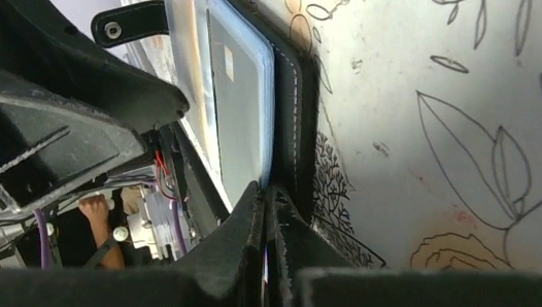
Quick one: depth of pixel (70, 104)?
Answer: 186 millimeters
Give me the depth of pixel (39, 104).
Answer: 186 millimeters
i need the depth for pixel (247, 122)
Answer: 143 millimeters
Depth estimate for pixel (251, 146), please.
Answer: 144 millimeters
